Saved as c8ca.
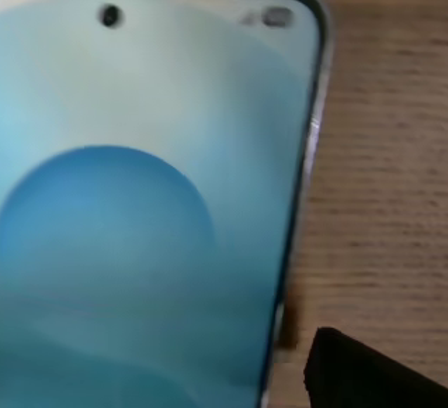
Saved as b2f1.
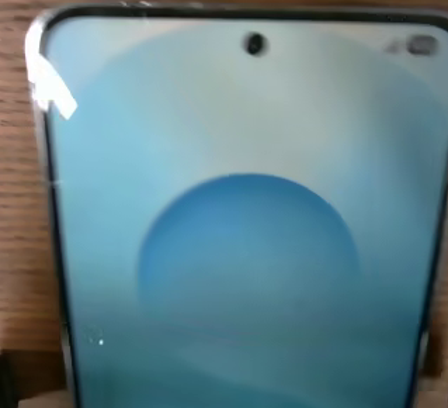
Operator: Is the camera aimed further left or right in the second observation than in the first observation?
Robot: left
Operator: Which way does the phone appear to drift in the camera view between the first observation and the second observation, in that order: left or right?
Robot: right
